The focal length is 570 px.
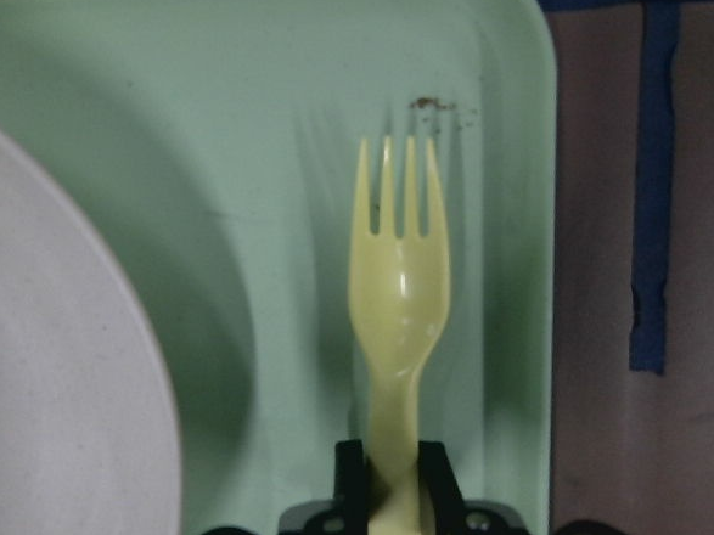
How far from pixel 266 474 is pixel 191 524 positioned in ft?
0.09

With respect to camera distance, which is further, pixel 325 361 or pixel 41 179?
pixel 325 361

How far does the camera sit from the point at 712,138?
0.15 meters

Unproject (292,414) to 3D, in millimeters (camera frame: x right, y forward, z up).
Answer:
(-18, 153, -40)

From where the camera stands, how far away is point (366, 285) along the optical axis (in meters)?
0.14

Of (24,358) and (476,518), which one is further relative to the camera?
(24,358)

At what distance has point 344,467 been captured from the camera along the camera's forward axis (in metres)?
0.14

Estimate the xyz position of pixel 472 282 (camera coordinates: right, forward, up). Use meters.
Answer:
(0.031, 0.151, -0.004)

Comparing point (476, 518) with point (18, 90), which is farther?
point (18, 90)

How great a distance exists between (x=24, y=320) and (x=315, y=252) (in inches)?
3.02

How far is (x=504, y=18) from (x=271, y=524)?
0.481 feet

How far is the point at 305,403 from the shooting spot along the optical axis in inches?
6.00

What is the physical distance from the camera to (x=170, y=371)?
0.15 meters

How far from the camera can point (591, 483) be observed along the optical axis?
0.16 m

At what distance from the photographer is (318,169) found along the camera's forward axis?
0.14m

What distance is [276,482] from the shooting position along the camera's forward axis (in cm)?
15.5

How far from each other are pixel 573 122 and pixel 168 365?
0.12 m

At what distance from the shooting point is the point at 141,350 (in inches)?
5.65

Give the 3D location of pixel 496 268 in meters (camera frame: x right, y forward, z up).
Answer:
(0.037, 0.150, 0.000)

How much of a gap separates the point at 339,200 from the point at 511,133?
4.6 cm
